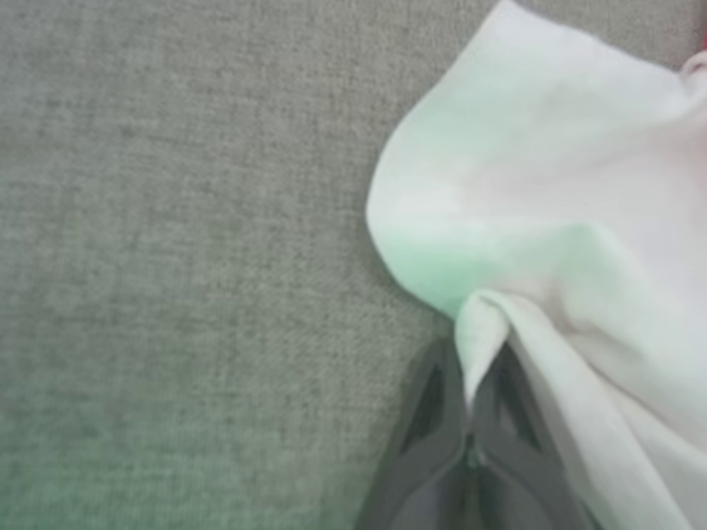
Q1. camera to the white sleeve at (582, 234) distance pls
A1. ~10.0 centimeters

Q2. Of the spot at pixel (226, 339) and the spot at pixel (698, 89), which sits deeper in the scene?
A2. the spot at pixel (698, 89)

Q3. How far is the spot at pixel (78, 245) from me, looking through this camera?
A3. ~9.9 centimeters

Q4. Between the spot at pixel (549, 497) and the spot at pixel (14, 122), which is nearer the lens?
A4. the spot at pixel (549, 497)

